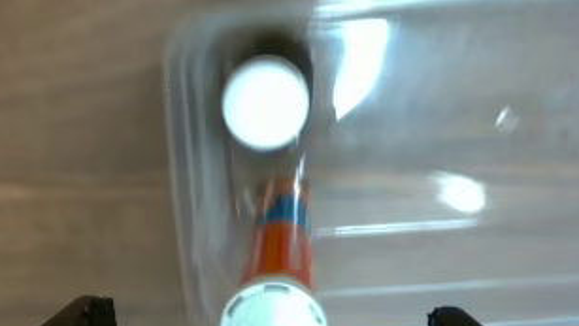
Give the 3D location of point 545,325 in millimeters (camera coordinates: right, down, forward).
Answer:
(143, 90, 356)

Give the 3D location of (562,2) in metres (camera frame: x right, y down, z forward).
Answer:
(0.143, -0.084, 0.319)

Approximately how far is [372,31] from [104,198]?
6.72 inches

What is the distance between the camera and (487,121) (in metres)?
0.331

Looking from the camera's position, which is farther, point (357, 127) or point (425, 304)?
point (425, 304)

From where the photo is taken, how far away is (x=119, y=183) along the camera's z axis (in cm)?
33.4

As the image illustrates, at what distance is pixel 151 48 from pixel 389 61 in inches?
4.96

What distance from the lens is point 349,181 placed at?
33.6cm

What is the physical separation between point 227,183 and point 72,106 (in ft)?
0.305

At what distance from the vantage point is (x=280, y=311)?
7.81 inches

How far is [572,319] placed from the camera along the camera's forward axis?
0.355m

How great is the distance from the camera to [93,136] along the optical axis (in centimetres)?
32.8

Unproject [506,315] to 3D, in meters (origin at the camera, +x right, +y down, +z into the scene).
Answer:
(0.121, 0.085, 0.354)

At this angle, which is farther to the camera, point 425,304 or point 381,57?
point 425,304

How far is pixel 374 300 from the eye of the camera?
350 mm

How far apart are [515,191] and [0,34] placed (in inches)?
11.40

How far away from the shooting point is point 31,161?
33.0 cm

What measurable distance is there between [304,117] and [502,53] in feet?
0.524

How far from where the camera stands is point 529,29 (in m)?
0.321

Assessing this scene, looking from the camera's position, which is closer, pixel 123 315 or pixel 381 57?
pixel 381 57

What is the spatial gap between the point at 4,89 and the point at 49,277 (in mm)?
108
